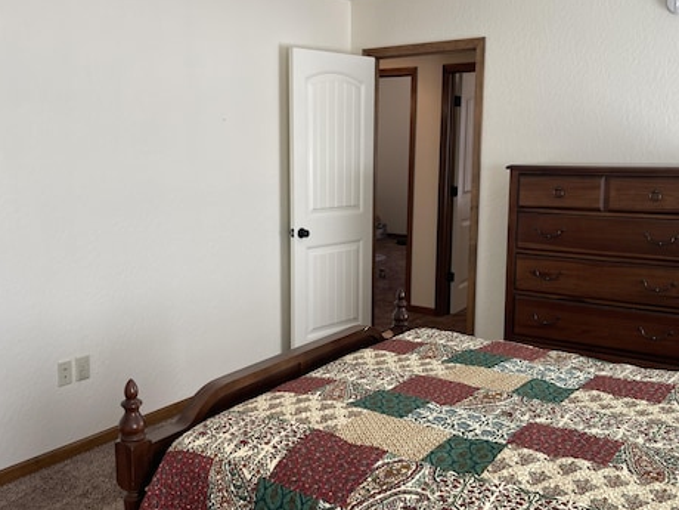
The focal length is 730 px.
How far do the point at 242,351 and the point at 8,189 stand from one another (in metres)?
1.75

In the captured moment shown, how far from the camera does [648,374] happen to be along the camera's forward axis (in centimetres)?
235

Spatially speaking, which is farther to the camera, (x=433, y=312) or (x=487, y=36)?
(x=433, y=312)

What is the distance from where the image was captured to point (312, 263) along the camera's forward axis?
4.54 meters

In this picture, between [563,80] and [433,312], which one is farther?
[433,312]

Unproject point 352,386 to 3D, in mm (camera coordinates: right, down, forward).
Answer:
(37, 393, 2193)

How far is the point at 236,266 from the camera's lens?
4.18 meters

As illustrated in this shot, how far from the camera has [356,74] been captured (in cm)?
468

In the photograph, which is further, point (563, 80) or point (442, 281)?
point (442, 281)

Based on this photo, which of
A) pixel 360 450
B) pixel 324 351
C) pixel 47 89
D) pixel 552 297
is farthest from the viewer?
pixel 552 297

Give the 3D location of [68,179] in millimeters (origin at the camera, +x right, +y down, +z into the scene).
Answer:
(-1195, -332, 3205)

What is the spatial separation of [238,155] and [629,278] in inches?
84.5

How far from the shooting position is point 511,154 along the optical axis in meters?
4.36

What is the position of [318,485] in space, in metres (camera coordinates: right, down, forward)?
(-0.05, 0.51, 1.62)

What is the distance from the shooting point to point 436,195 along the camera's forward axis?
5.83m

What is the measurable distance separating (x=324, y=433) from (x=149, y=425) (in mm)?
2149

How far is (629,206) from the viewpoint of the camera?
136 inches

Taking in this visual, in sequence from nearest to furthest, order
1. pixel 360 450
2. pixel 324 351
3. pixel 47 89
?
pixel 360 450, pixel 324 351, pixel 47 89

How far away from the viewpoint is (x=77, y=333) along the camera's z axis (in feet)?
10.9

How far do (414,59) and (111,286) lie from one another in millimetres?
3328

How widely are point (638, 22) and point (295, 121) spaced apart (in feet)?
6.30

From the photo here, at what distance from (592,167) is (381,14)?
191 centimetres

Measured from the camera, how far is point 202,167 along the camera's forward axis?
12.7ft
